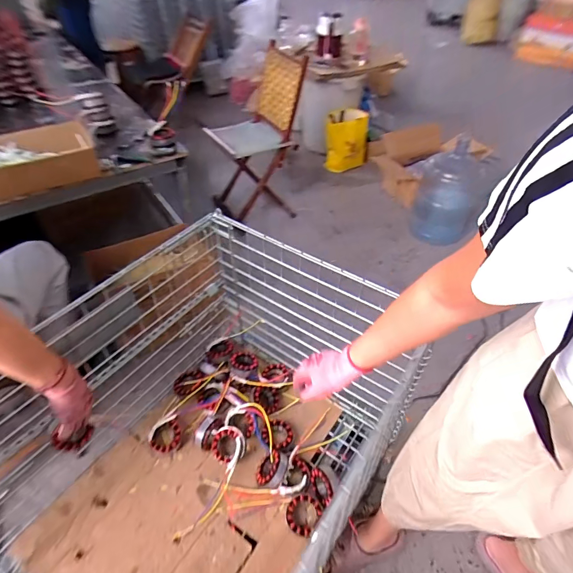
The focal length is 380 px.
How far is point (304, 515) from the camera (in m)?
0.882
